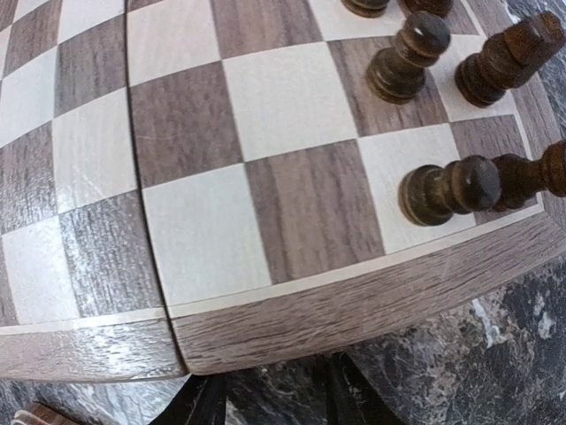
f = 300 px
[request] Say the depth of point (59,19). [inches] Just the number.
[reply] 3
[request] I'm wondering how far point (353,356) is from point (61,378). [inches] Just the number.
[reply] 4
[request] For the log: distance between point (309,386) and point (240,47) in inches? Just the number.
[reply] 4
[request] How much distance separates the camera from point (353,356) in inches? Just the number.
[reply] 4
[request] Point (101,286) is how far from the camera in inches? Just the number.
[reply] 3
